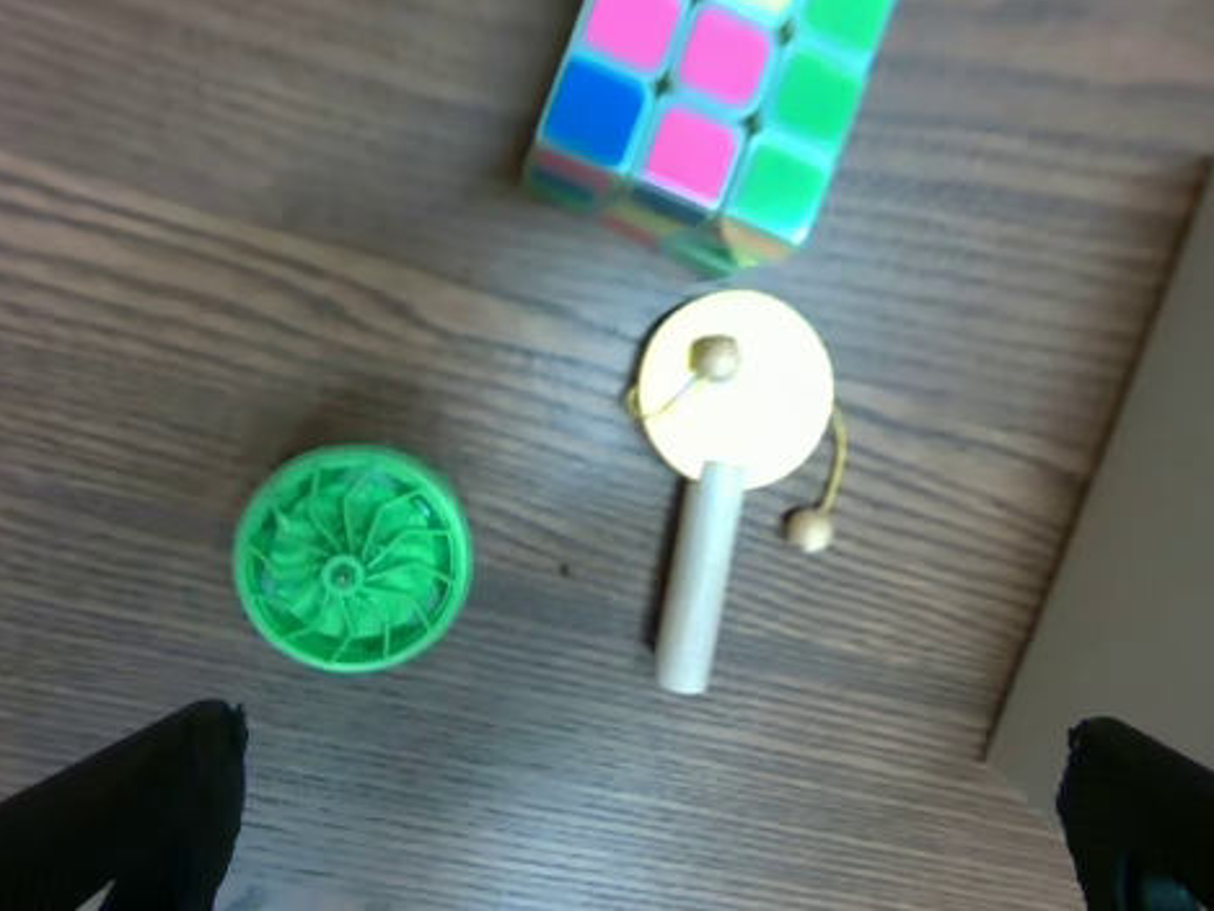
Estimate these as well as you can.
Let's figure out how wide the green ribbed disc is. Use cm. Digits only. 5.1
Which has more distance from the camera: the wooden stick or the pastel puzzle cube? wooden stick
